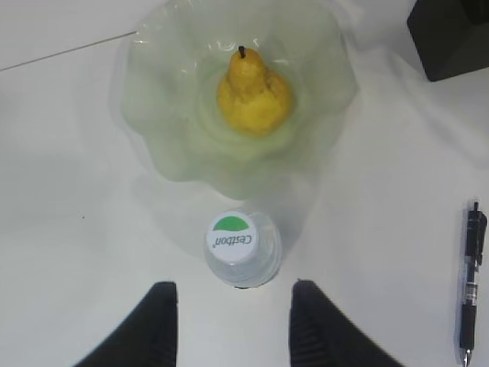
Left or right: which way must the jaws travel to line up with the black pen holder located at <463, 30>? Right for the black pen holder located at <463, 30>.
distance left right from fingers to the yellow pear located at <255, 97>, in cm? Probably 2.4 cm to the right.
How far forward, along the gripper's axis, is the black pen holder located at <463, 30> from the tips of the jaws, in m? 0.293 m or so.
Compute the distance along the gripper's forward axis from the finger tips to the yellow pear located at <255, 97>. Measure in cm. Estimated 30.7 cm.
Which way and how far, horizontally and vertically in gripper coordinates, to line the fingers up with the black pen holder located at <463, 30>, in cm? You'd move 19.0 cm to the right and 6.5 cm up.
